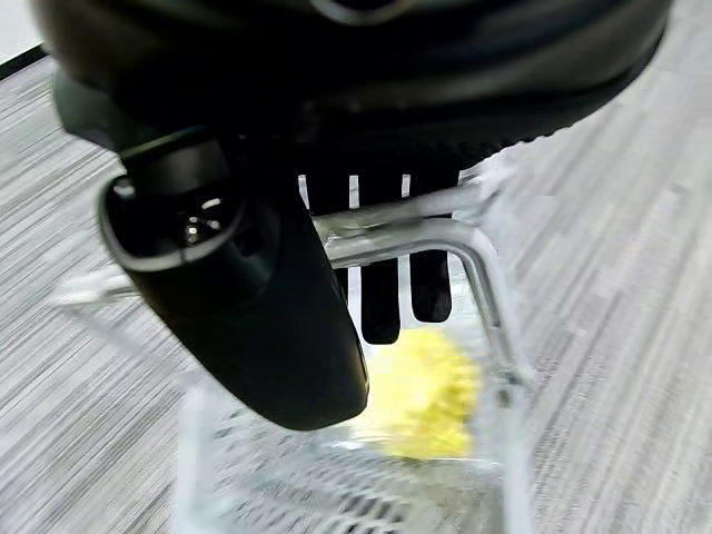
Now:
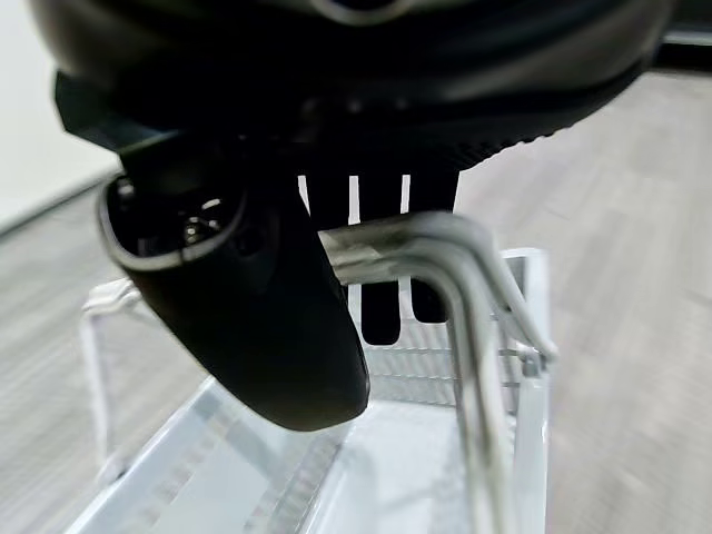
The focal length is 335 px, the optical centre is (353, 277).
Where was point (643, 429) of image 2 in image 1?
[594, 298]
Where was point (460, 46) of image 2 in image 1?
on the gripper
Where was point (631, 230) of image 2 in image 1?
[620, 125]
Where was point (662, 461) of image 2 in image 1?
[606, 322]
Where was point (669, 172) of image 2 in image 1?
[667, 70]
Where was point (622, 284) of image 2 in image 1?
[601, 176]
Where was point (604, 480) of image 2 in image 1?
[554, 335]
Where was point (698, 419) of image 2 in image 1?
[644, 292]
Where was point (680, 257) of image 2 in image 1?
[660, 154]
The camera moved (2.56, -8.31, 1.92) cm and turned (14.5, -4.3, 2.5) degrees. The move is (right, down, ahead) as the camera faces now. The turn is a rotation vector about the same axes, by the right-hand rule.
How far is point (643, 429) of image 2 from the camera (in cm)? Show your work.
Same point in image 1: (594, 298)
Lens distortion: small
With the camera's turn undone = (594, 298) rotated by (-14.5, 4.3, -2.5) degrees = (650, 378)
Disparity in y = 378 − 429 = -51 px
Pixels from centre = 378 − 277 = 101 px
Depth = (focal length × move down − pixels from centre × move ahead) ÷ disparity = (335 × (-8.31) − 101 × 1.92) ÷ (-51) = (-2783.85 − 193.92) ÷ (-51) = -2977.77 ÷ (-51) = 58.4 cm
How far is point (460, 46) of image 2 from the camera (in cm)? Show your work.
Same point in image 1: it moves with the camera, so can't triangulate
Depth by eye ≈ 4.3 cm
